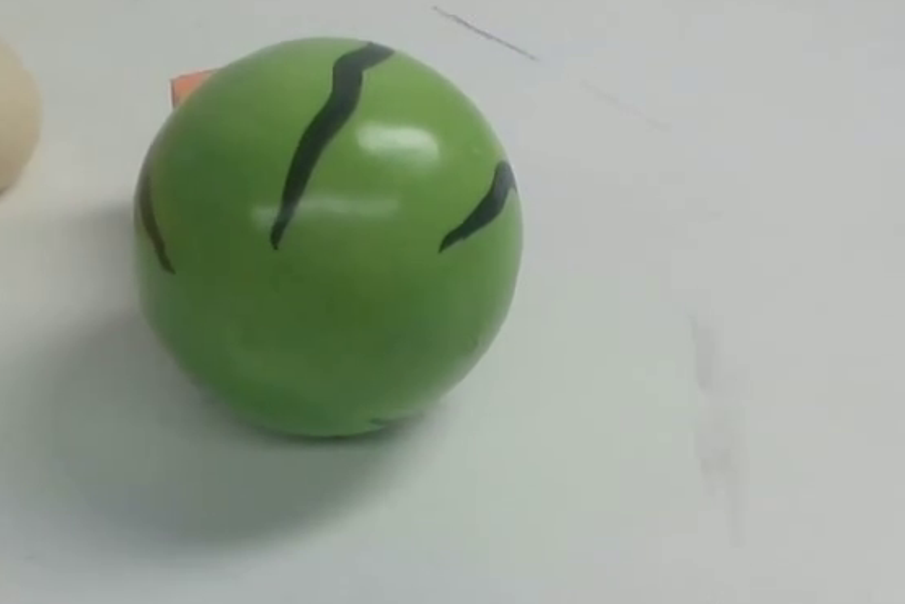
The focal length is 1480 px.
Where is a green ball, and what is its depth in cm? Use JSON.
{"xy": [330, 209], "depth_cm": 25.5}
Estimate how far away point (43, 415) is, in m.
0.312
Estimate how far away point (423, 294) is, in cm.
26.3
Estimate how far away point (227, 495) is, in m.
0.294
